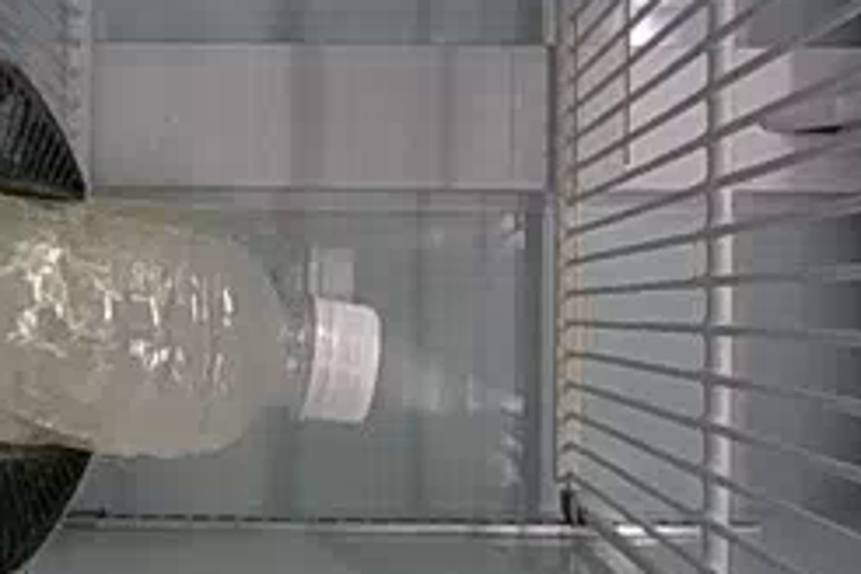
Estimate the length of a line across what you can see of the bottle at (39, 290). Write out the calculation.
True size ~ 5.3 cm
Opposite edges: (28, 444), (46, 203)
Size in the image = sqrt((46 - 28)**2 + (444 - 203)**2) = 242 px
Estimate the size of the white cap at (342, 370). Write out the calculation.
True size ~ 2.9 cm
Opposite edges: (336, 419), (351, 304)
Size in the image = sqrt((351 - 336)**2 + (419 - 304)**2) = 116 px
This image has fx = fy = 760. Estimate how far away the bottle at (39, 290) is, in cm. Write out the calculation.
Depth = focal length * true size / size in the image = 760 * 5.3 / 242 = 16.6 cm
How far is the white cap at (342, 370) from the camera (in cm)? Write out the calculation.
Depth = focal length * true size / size in the image = 760 * 2.9 / 116 = 19.0 cm
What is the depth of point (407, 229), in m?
0.455
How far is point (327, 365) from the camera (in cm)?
18.8
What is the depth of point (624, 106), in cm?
34.6
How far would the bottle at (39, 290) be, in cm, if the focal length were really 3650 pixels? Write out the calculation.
Depth = focal length * true size / size in the image = 3650 * 5.3 / 242 = 79.9 cm
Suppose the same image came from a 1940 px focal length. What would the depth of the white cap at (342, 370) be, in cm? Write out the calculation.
Depth = focal length * true size / size in the image = 1940 * 2.9 / 116 = 48.5 cm
